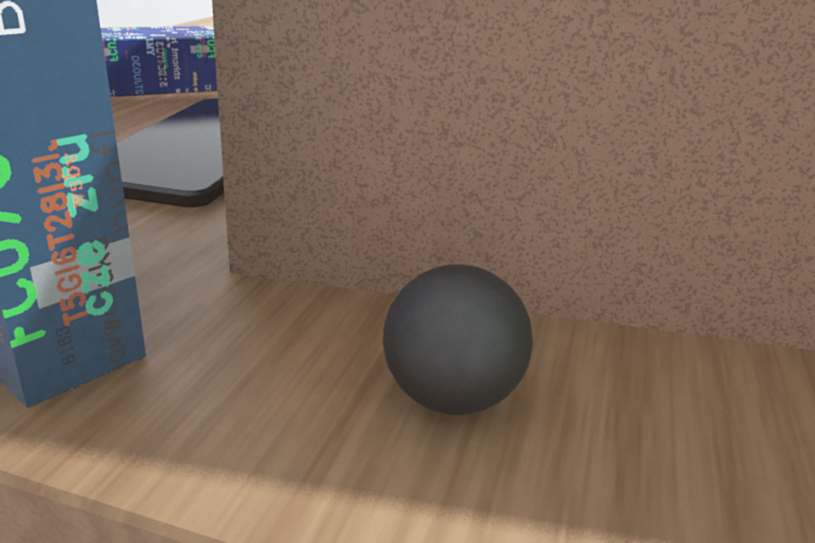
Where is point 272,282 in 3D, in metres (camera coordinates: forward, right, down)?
(0.266, -0.052, 0.004)

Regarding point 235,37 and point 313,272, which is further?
point 313,272

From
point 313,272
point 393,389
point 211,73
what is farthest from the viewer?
point 211,73

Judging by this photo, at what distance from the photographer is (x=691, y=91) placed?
0.703 feet

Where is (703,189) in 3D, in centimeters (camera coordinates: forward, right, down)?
(22.8, 9.6, -2.7)

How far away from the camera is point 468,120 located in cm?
22.9

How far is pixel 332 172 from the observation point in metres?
0.245

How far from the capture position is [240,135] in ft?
0.800

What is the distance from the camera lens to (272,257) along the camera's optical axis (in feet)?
0.868

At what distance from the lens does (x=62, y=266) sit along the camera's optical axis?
187 millimetres

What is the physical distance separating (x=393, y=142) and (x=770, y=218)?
0.127 meters

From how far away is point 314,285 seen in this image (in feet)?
0.874

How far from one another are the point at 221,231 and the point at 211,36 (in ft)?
0.817

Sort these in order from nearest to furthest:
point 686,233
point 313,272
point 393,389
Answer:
1. point 393,389
2. point 686,233
3. point 313,272

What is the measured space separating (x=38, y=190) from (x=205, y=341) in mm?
74

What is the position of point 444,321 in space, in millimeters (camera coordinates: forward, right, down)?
(181, 10, 13)

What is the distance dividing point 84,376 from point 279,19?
0.125m

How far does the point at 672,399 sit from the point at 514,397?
0.050 metres

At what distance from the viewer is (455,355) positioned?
0.179 meters

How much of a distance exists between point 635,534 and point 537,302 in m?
0.102

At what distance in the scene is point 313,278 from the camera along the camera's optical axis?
0.266 metres

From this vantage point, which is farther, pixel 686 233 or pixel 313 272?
pixel 313 272
